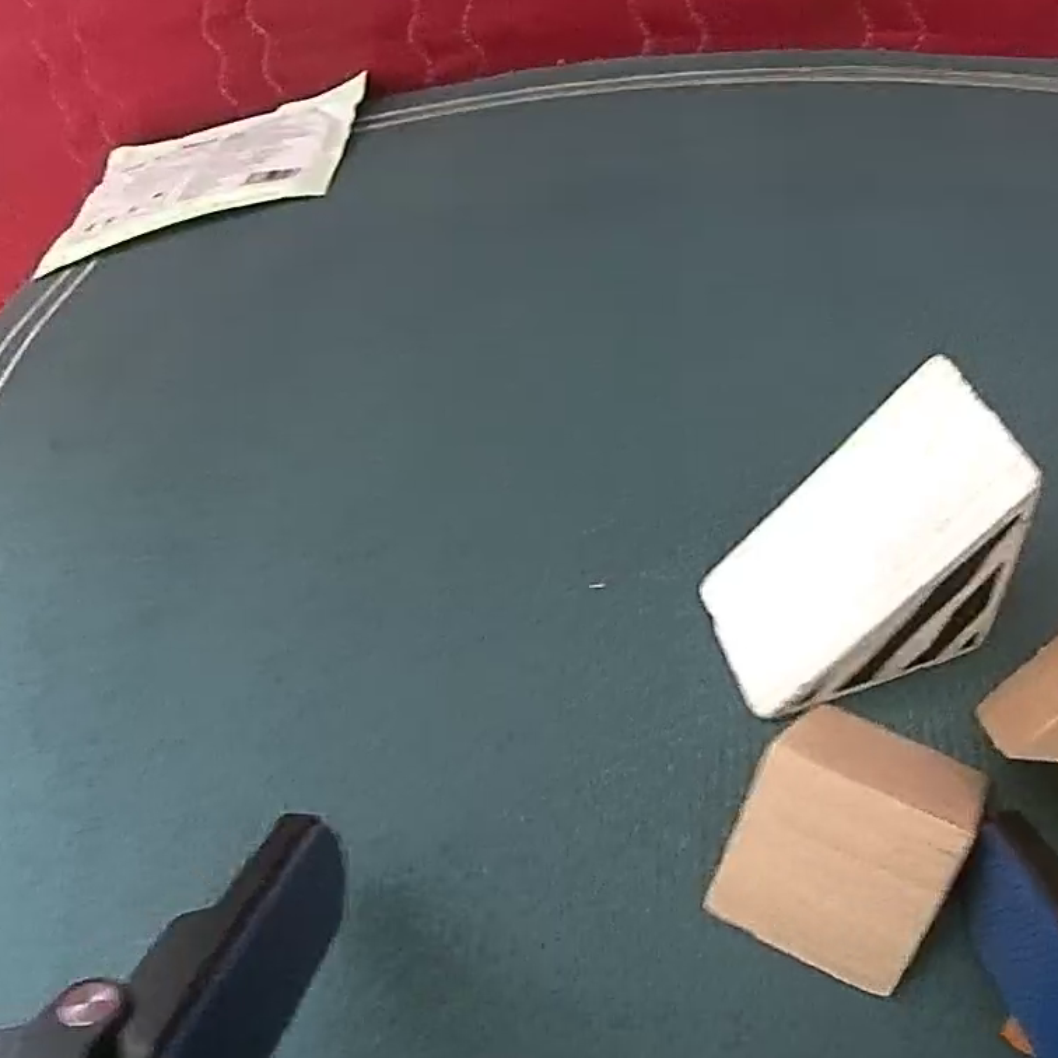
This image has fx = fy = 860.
Operator: Is the white box near (882, 568) nearer to the camera than the paper slip, or the other way round?
Robot: white box
Operator: Judging by the image, how wide do you think the white box near (882, 568) is, in cm? No need to be exact. Just the number.
Robot: 4
Operator: I'm wondering how far the paper slip near (284, 151) is from the white box near (882, 568). (Unit: cm) No need to be exact. Just the number.
Robot: 31
Operator: Estimate how far from the lens the wooden block near (851, 834) is. (Unit: cm) No need to be exact. Just the number.
Robot: 10
